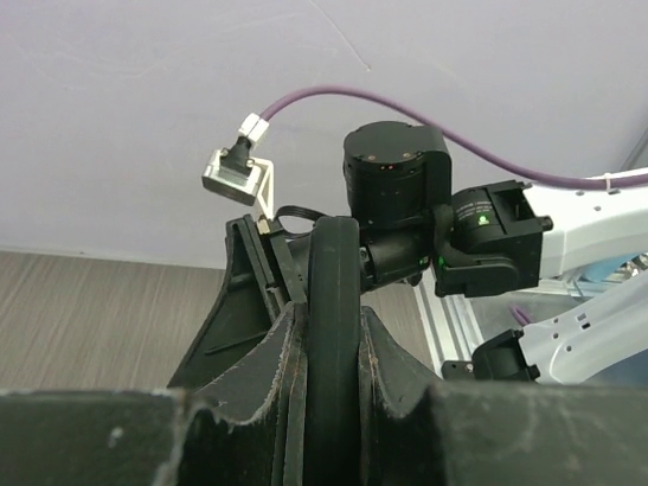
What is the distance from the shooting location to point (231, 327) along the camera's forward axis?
306 millimetres

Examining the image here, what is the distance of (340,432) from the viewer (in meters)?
0.093

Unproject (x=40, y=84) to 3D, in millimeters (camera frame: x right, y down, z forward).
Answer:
(-345, -192, 579)

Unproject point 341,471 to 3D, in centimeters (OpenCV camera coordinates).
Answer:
(0.4, 4.6, 9.2)

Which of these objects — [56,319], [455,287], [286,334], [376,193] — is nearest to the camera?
[286,334]

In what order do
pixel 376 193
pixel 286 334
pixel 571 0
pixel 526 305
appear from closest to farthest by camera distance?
pixel 286 334, pixel 376 193, pixel 571 0, pixel 526 305

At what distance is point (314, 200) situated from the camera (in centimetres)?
69.7

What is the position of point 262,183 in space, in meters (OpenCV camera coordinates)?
(-0.043, -0.042, 0.333)

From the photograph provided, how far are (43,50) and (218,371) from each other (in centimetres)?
47.5

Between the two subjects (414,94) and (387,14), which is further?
(414,94)

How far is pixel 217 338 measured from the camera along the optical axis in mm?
304

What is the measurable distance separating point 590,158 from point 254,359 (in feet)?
2.391

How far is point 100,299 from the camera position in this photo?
625 mm

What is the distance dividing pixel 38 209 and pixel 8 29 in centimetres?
25.0

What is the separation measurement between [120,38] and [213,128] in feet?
0.475

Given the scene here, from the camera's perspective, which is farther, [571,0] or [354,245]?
[571,0]

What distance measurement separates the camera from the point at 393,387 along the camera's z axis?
0.080m

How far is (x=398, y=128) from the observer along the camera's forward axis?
0.314 metres

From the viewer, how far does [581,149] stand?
2.192 feet

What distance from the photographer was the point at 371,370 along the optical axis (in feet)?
0.295

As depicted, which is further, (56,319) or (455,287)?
(56,319)

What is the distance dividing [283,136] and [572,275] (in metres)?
0.559

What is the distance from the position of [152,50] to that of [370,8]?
10.25 inches
